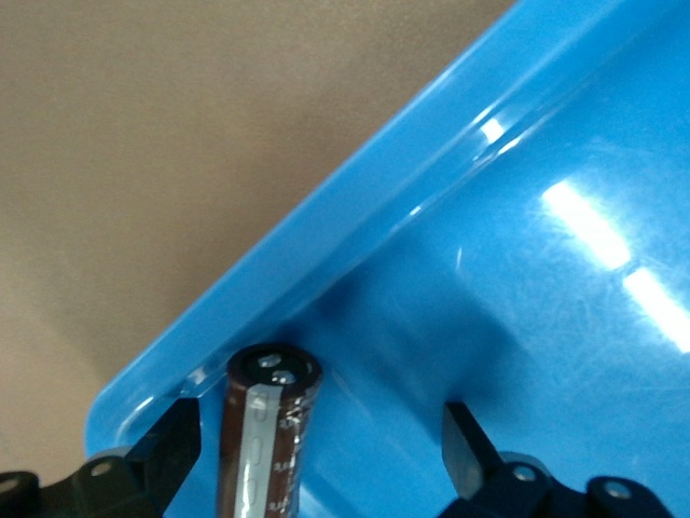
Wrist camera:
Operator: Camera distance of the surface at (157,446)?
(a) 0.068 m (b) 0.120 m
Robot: (b)
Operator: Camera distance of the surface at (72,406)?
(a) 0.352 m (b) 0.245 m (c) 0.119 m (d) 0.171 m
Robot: (d)
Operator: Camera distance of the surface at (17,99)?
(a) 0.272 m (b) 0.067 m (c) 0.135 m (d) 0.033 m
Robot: (c)
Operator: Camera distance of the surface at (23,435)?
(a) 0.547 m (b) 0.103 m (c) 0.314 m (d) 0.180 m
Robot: (d)
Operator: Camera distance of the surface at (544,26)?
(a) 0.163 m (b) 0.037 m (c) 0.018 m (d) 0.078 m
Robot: (d)
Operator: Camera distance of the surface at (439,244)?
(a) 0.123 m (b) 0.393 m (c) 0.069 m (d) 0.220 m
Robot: (a)
